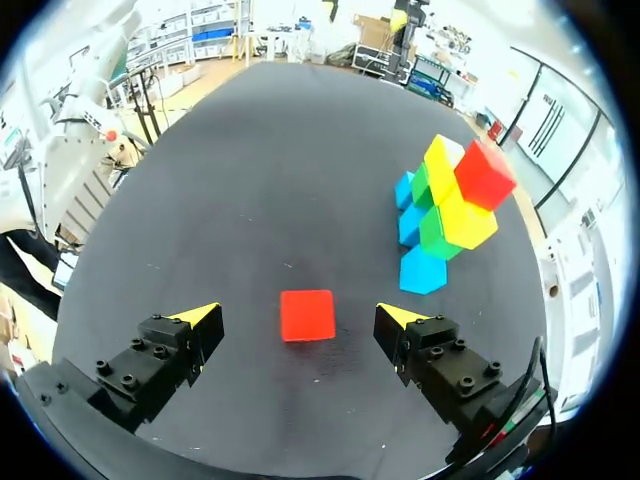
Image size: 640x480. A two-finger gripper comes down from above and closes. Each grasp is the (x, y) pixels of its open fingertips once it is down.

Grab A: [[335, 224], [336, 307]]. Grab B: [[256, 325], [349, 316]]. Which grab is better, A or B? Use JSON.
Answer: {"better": "B", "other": "finger_hits_object"}

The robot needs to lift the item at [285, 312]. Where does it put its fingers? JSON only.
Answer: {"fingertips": [[264, 319], [342, 319]]}

